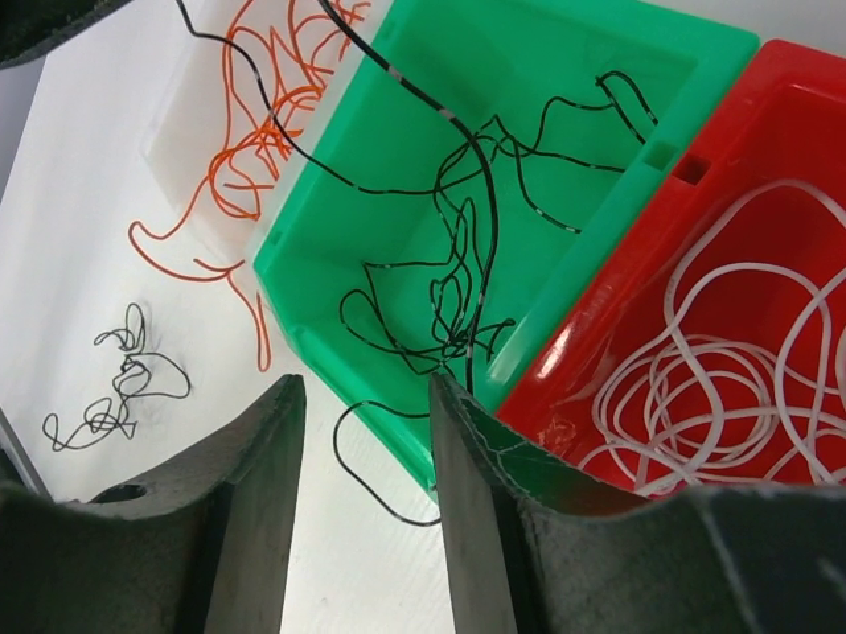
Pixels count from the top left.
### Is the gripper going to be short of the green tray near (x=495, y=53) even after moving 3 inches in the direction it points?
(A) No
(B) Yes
B

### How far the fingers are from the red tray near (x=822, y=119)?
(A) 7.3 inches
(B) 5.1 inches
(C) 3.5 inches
B

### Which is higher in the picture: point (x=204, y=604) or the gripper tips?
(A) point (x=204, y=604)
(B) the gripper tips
B

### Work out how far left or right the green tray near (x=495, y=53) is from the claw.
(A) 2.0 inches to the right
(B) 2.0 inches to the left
A

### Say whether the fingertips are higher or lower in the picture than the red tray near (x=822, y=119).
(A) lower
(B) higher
A

